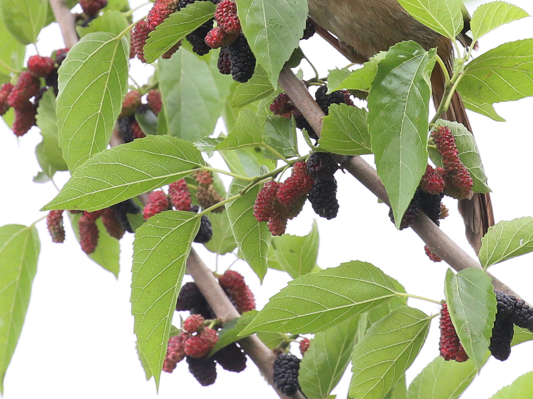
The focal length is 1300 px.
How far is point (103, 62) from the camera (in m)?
0.617
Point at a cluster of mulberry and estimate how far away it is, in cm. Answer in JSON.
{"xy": [298, 193], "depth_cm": 58.4}
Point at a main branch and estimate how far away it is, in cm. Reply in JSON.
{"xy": [366, 168], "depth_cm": 58.4}
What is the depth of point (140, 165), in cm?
57.9
